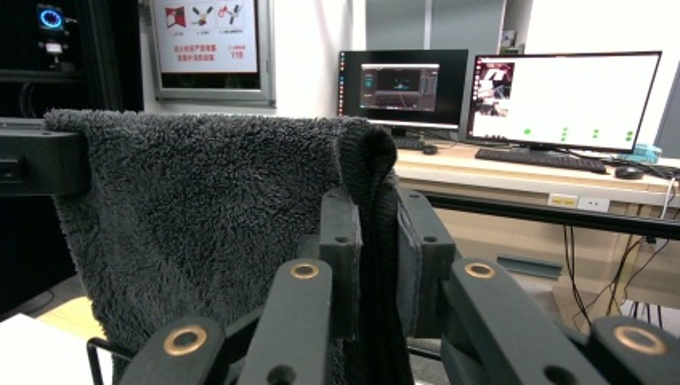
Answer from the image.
Pixel (93, 66) is at a depth of 130 cm.
The Euclidean distance from pixel (93, 66) to pixel (677, 141) measures 459 cm.
Of pixel (677, 141) and pixel (430, 300), the more remote from the camera is pixel (677, 141).
The camera is separated from pixel (318, 129) by 11 cm.
Pixel (148, 64) and pixel (481, 37) are 155 cm apart.
Pixel (610, 84) lies at a distance from pixel (318, 129) of about 159 cm.
The estimated depth of pixel (148, 64) from the camera is 155 cm.
